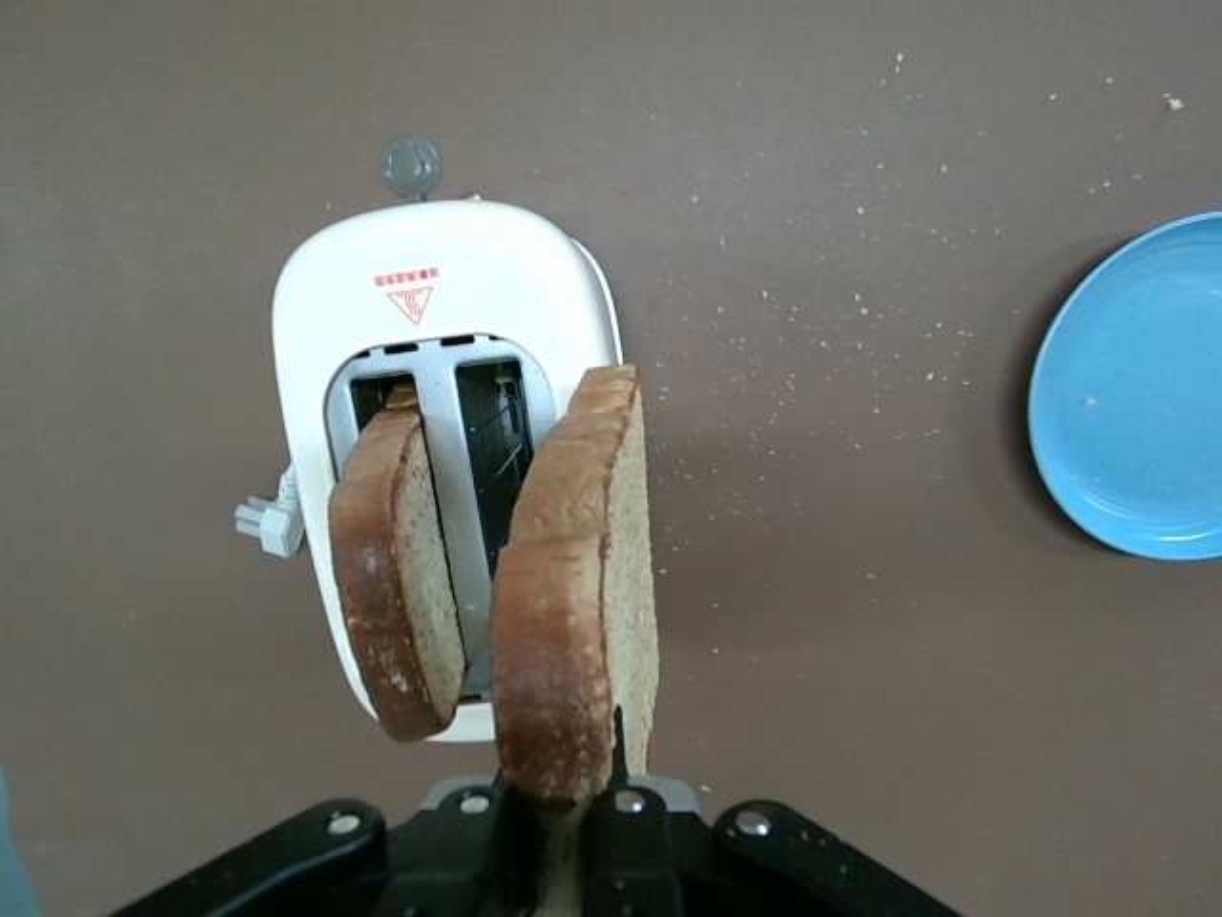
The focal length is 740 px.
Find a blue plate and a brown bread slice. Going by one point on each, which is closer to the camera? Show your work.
Blue plate: pixel (1127, 383), depth ≈ 43.0 cm
Brown bread slice: pixel (388, 549), depth ≈ 22.3 cm
Comparison: 22.3 < 43.0
Answer: brown bread slice
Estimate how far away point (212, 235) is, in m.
0.422
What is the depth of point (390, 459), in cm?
24.7
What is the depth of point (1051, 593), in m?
0.465
